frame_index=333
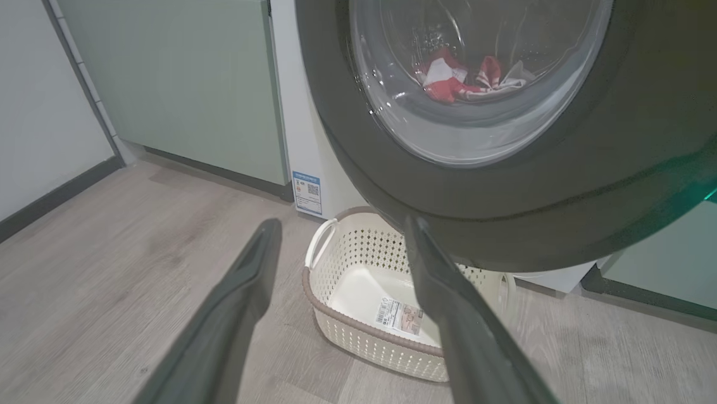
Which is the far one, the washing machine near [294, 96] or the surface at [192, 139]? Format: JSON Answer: {"value": "surface at [192, 139]"}
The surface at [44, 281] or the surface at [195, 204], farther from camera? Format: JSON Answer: {"value": "surface at [195, 204]"}
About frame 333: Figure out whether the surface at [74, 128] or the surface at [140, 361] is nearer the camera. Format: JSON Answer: {"value": "surface at [140, 361]"}
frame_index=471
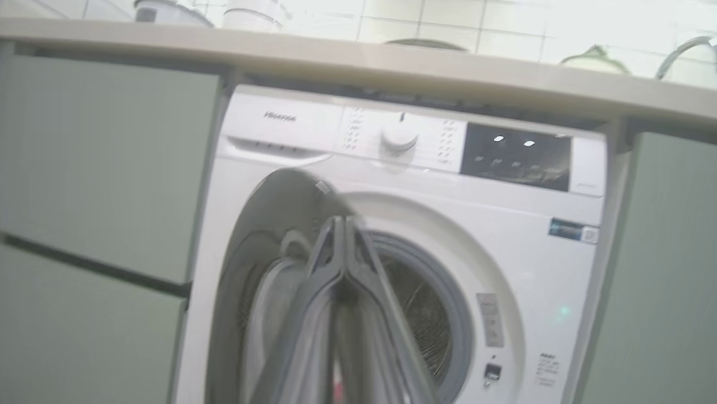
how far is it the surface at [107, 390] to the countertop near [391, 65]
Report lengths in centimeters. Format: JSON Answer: {"value_cm": 80.1}
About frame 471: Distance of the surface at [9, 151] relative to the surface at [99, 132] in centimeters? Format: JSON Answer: {"value_cm": 24.7}
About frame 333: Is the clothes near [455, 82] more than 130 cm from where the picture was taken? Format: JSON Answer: {"value": false}
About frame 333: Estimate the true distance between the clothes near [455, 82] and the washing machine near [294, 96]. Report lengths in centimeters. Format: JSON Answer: {"value_cm": 28.7}
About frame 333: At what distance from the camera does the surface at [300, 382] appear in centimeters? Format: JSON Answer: {"value_cm": 50.0}
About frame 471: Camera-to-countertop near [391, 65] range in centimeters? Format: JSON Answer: {"value_cm": 46.7}
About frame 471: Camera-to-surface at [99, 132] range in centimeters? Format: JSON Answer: {"value_cm": 57.5}
